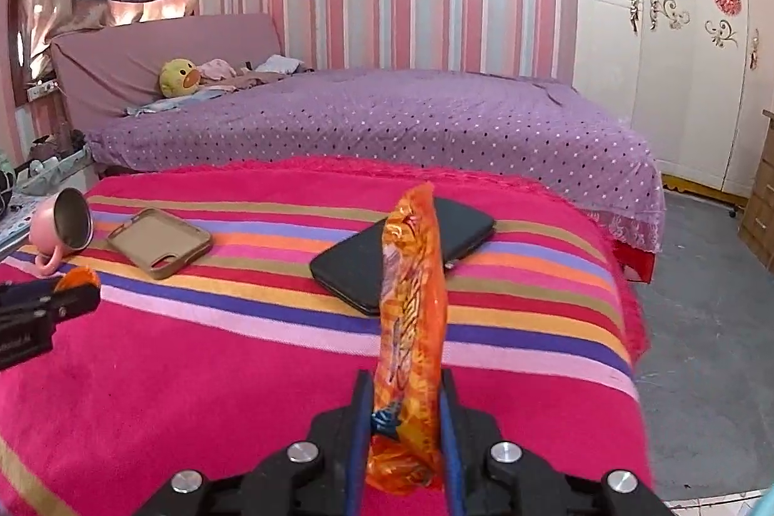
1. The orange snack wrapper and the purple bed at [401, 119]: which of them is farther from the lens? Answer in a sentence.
Ranking the orange snack wrapper and the purple bed by depth, the farther comes out as the purple bed.
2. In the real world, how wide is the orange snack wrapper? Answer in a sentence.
The real-world width of the orange snack wrapper is close to 22 millimeters.
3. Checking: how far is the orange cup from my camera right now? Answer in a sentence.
The orange cup has a depth from the camera of 177 millimeters.
